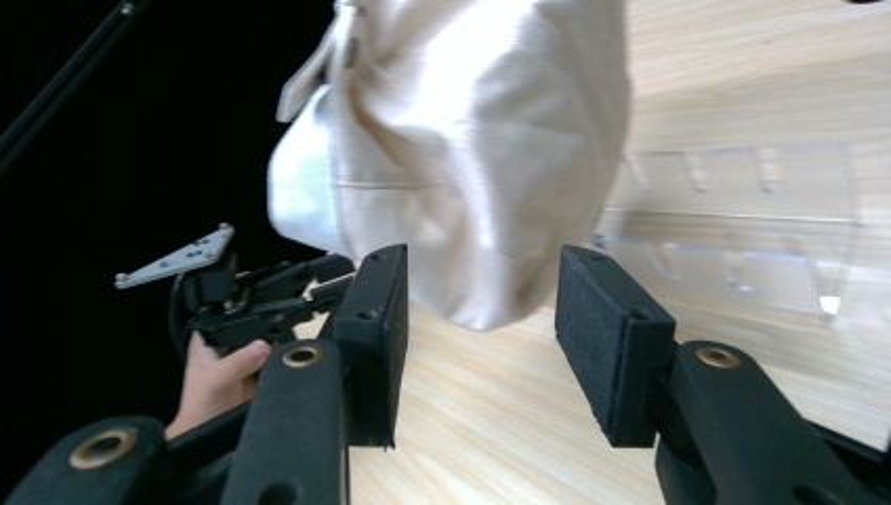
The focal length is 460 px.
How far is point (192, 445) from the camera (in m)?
0.064
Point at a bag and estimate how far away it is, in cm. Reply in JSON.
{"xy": [446, 154], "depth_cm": 17.9}
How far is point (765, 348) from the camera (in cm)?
25.2
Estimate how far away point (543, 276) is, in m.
0.216
